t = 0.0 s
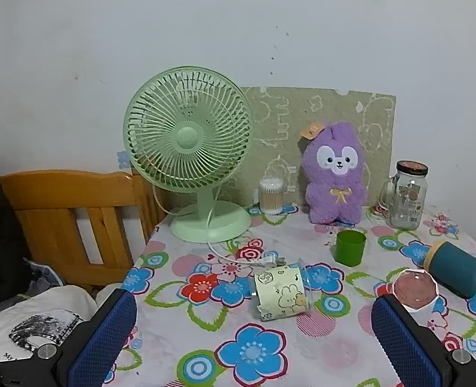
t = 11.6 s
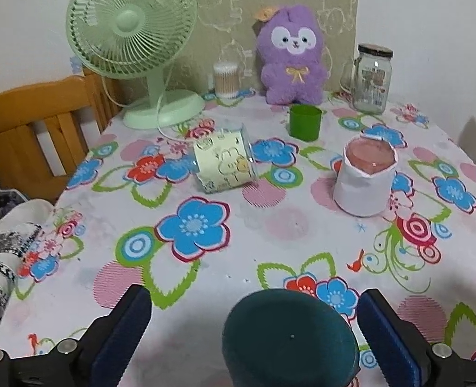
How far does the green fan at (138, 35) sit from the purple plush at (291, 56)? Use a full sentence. The distance from the purple plush at (291, 56) to the green fan at (138, 35) is 0.291m.
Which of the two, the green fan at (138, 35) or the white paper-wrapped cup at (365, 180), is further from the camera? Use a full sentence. Of the pair the green fan at (138, 35) and the white paper-wrapped cup at (365, 180), the one farther out is the green fan.
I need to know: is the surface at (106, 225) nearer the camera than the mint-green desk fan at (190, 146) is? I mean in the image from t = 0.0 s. no
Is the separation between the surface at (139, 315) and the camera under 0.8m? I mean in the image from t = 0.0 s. yes
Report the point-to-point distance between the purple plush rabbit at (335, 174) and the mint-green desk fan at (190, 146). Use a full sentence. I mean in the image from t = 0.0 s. The purple plush rabbit at (335, 174) and the mint-green desk fan at (190, 146) are 0.306m apart.
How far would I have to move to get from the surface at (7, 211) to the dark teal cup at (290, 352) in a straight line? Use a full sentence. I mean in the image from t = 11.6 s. A straight line from the surface at (7, 211) to the dark teal cup at (290, 352) would be 0.968m long.
